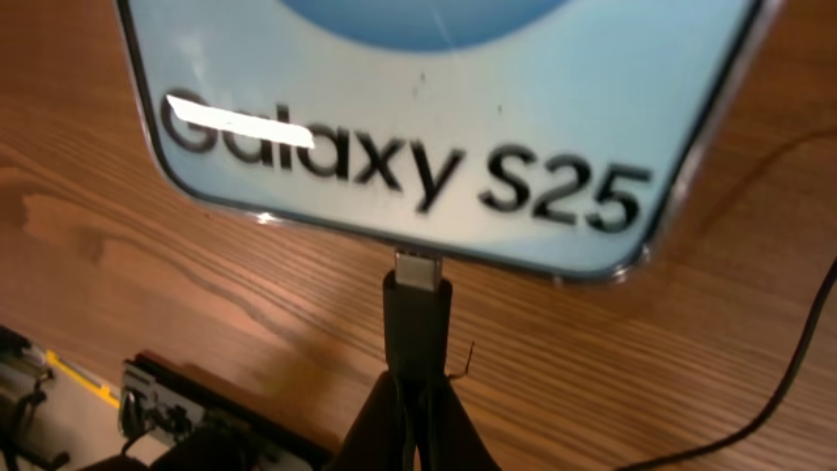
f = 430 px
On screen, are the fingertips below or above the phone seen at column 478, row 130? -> below
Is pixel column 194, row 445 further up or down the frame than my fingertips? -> down
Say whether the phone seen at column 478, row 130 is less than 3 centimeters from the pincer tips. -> no
